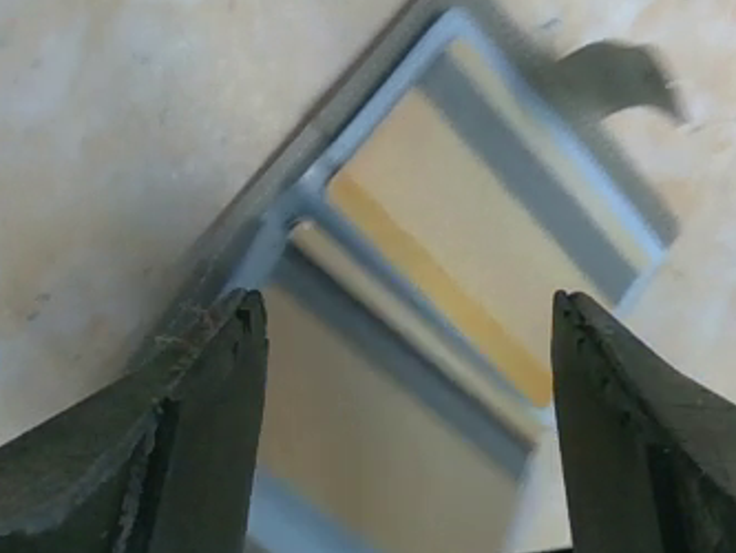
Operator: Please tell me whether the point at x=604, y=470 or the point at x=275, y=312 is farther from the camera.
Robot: The point at x=275, y=312.
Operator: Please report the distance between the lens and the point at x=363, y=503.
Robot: 8.9 inches.
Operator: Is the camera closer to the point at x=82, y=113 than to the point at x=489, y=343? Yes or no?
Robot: Yes.
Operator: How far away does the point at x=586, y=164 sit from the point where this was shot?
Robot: 9.8 inches.
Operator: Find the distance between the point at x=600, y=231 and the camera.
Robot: 9.9 inches.
